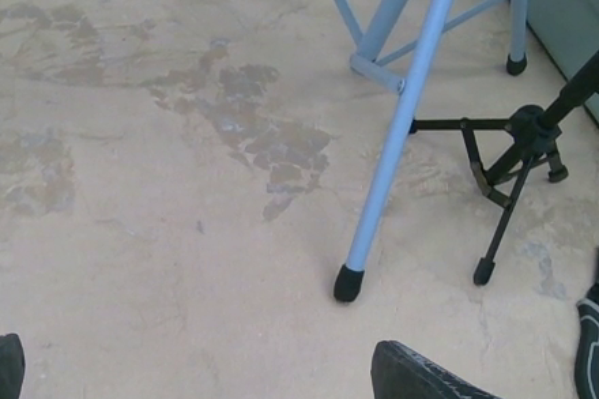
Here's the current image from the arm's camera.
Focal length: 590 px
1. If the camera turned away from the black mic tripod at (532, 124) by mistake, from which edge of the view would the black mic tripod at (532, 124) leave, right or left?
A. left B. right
B. right
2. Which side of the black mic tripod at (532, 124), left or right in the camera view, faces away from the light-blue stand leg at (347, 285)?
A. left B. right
B. right
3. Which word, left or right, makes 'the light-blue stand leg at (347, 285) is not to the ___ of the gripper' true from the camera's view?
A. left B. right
A. left
